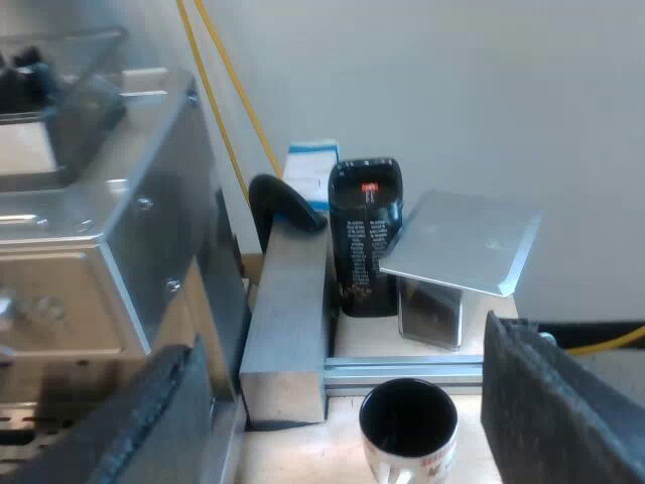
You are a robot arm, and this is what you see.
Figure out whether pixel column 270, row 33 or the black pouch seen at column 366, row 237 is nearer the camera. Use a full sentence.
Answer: For the black pouch seen at column 366, row 237 versus pixel column 270, row 33, closer to the camera is the black pouch seen at column 366, row 237.
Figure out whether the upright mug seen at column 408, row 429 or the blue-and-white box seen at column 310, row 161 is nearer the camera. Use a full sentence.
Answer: For the blue-and-white box seen at column 310, row 161 versus the upright mug seen at column 408, row 429, closer to the camera is the upright mug.
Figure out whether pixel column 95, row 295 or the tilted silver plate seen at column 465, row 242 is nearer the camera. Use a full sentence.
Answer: For the tilted silver plate seen at column 465, row 242 versus pixel column 95, row 295, closer to the camera is pixel column 95, row 295.
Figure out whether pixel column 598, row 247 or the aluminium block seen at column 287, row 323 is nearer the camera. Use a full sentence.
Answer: For the aluminium block seen at column 287, row 323 versus pixel column 598, row 247, closer to the camera is the aluminium block seen at column 287, row 323.
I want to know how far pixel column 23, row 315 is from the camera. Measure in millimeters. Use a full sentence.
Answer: The estimated depth of pixel column 23, row 315 from the camera is 387 mm.
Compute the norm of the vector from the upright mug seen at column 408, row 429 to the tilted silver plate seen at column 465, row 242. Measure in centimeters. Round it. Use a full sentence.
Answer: The segment joining the upright mug seen at column 408, row 429 and the tilted silver plate seen at column 465, row 242 has a length of 20 cm.
